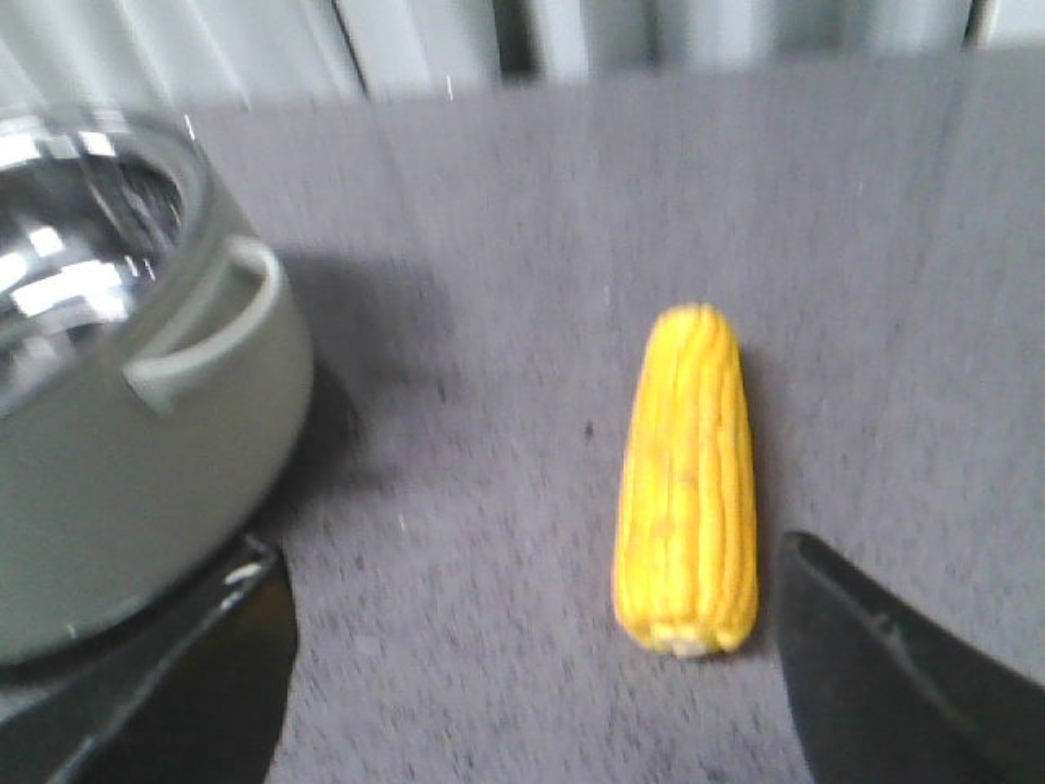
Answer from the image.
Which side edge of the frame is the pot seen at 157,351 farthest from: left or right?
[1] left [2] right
2
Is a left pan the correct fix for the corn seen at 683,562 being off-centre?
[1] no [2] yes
1
